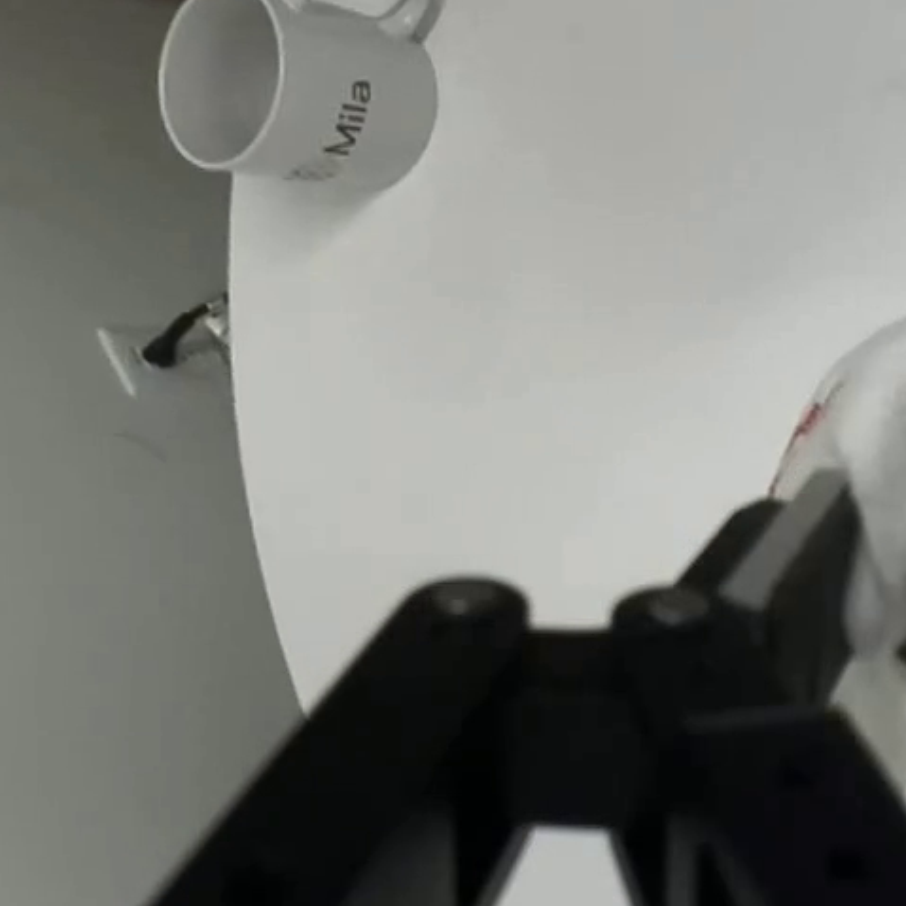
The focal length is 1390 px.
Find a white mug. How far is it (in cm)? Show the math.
Pixel: (297, 78)
Opposite edges: (161, 60), (428, 60)
Span in the image = 428 - 161 = 267 px
Physical span ~ 11.7 cm
Depth = focal length * physical span / span in the image = 1390 * 11.7 / 267 = 60.9 cm
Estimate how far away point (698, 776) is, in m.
0.101
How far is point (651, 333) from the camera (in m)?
0.591
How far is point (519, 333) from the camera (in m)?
0.635
